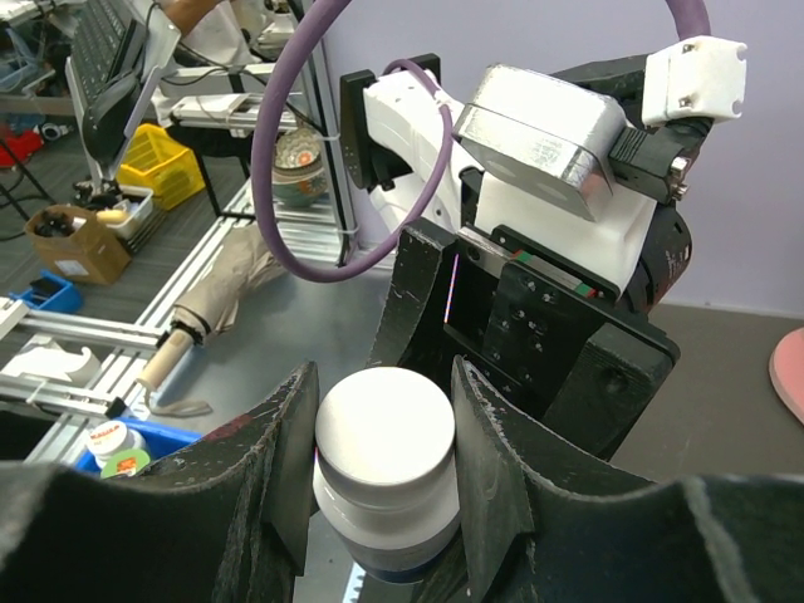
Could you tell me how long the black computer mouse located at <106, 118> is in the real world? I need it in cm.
9cm.
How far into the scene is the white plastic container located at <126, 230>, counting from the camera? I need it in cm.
209cm.
